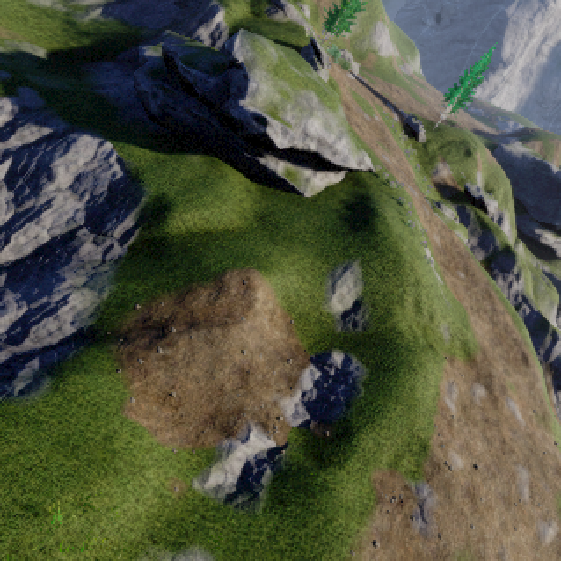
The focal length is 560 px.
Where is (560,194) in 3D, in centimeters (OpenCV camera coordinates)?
(3428, -1047, 6619)

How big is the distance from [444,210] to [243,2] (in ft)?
82.5

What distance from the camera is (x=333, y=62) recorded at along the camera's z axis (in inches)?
2116

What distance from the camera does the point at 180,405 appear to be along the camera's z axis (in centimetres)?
2389

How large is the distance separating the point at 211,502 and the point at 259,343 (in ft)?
28.4

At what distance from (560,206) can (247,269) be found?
51.3 m

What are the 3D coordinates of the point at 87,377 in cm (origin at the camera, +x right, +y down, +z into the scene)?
(-736, 375, 2236)

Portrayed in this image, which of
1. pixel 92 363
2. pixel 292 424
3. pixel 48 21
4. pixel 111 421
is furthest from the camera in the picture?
pixel 48 21

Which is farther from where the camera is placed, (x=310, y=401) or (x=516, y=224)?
(x=516, y=224)

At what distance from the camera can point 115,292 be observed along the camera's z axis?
27.7 meters

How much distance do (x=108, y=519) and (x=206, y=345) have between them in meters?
9.27

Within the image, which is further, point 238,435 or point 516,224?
point 516,224

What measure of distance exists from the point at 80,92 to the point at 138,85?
3690 millimetres

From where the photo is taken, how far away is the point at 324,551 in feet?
65.8

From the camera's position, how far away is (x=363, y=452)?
24363 millimetres

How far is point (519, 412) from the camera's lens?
32.8 m

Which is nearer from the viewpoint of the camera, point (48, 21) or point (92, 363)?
point (92, 363)

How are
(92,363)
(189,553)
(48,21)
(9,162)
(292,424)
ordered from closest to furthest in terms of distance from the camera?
1. (189,553)
2. (92,363)
3. (292,424)
4. (9,162)
5. (48,21)

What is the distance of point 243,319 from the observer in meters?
27.8

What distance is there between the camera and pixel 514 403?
33174mm

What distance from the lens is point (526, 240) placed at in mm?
67610

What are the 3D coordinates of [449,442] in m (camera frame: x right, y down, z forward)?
(8.36, 7.93, 26.90)

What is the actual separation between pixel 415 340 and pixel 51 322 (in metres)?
18.8
